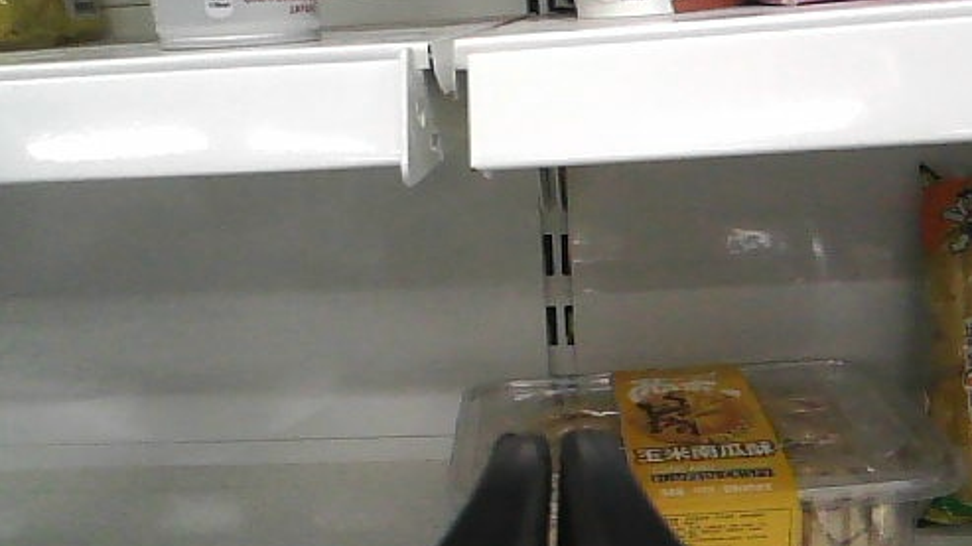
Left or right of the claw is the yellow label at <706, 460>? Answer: Right
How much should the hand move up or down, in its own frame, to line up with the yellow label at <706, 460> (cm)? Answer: Down by 17.9 centimeters
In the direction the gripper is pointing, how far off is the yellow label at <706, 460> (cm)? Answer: 28.7 centimeters
